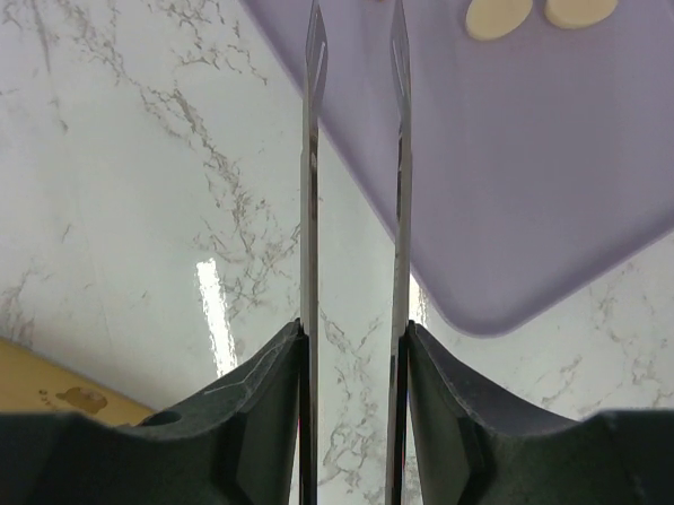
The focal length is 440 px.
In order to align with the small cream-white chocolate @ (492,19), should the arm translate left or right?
Right.
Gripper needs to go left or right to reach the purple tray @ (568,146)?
Right.
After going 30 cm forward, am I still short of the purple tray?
No.
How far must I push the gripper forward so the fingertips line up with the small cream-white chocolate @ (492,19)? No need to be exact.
19 cm.
